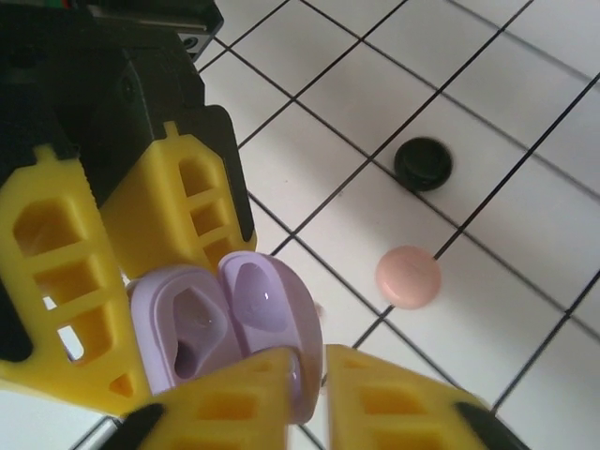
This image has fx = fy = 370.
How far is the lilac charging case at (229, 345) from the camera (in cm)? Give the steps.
Actual span: about 4.2 cm
Edge pixels: (144, 365), (319, 326)
Span in pixels = sqrt((319 - 144)^2 + (365 - 326)^2) = 179 px
Depth = focal length * actual span / span in pixels = 370 * 4.2 / 179 = 8.7 cm
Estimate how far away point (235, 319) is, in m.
0.096
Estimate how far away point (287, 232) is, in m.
0.321
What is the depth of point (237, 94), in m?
0.374
